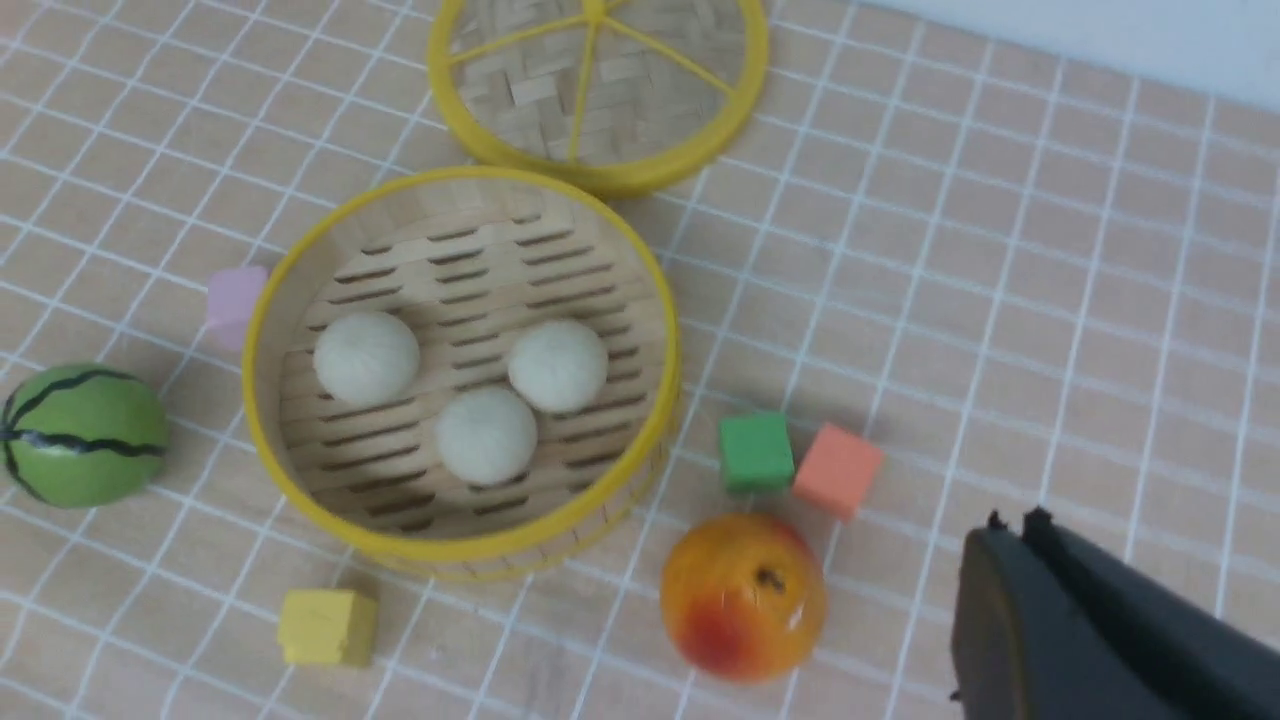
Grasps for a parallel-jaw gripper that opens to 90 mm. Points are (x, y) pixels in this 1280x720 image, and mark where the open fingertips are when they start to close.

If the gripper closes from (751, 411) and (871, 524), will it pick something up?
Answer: Yes

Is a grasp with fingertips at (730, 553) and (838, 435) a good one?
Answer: No

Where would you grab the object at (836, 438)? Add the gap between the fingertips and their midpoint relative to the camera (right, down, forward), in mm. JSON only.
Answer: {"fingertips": [[779, 519], [804, 417]], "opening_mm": 60, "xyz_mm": [73, 50, 495]}

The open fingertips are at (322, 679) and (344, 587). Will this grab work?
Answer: Yes

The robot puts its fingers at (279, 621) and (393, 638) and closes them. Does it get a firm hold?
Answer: Yes

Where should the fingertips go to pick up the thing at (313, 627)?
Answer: [[269, 628], [402, 637]]

